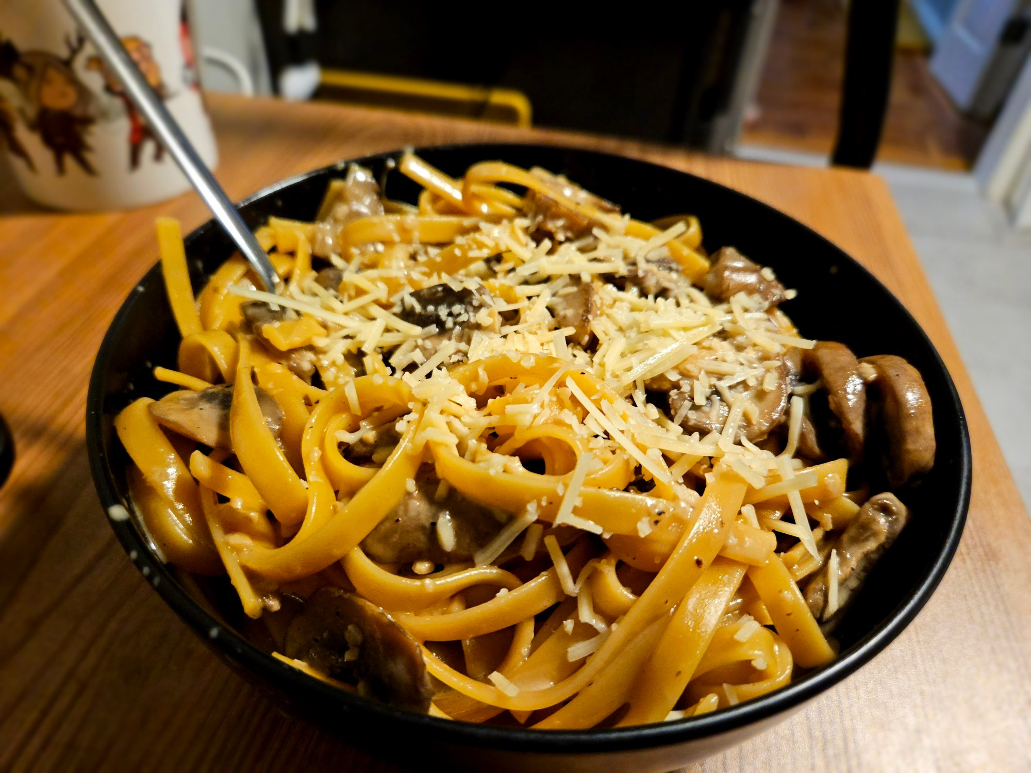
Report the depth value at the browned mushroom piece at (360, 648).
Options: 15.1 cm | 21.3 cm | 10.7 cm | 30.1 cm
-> 15.1 cm
